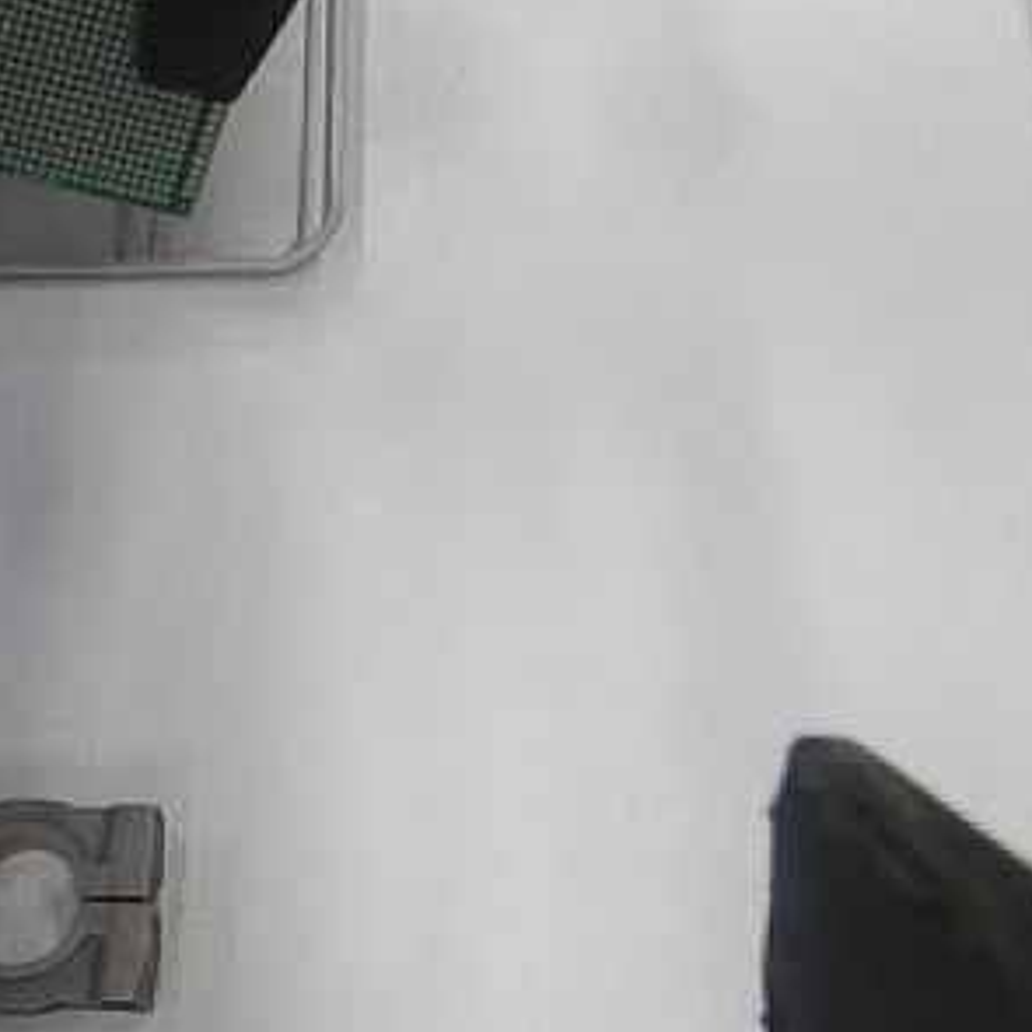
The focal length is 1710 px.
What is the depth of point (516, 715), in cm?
35.8
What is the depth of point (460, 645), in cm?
36.6
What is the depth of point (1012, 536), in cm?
37.1
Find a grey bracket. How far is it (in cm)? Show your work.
Location: (103, 963)
Endpoints: (52, 802), (52, 1009)
Apparent size = 1009 − 802 = 207 px
Real size ≈ 4.0 cm
Distance = focal length × real size / apparent size = 1710 × 4.0 / 207 = 33.0 cm
